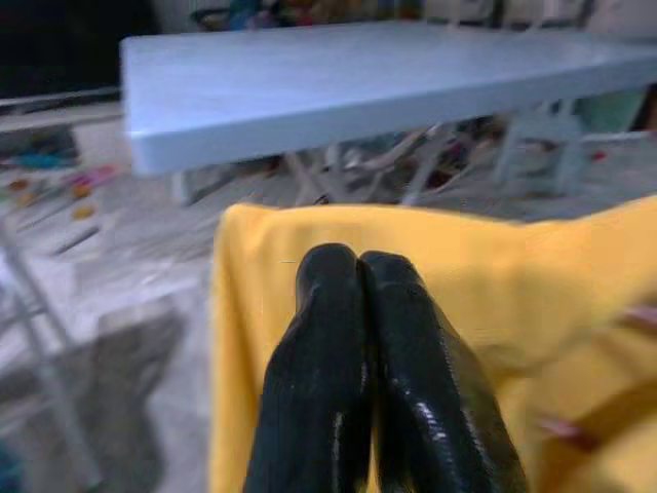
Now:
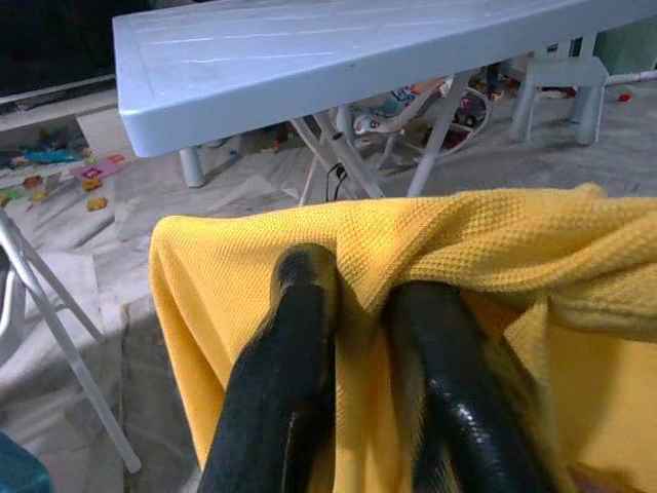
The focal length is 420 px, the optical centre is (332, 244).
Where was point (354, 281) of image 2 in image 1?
moved
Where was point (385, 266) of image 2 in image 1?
moved
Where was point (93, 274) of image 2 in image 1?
[72, 282]
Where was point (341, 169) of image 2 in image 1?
[327, 200]
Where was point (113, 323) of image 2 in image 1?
[86, 332]
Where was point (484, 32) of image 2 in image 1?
[467, 89]
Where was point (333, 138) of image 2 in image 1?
[322, 170]
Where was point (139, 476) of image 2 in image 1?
[99, 489]
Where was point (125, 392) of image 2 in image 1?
[93, 404]
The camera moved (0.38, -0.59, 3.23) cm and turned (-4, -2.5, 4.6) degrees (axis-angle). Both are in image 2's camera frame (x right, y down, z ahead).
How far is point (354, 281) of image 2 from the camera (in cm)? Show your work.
Same point in image 1: it moved, so can't triangulate
Depth ≈ 8.1 cm
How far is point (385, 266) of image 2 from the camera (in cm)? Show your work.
Same point in image 1: it moved, so can't triangulate
Depth ≈ 7.8 cm
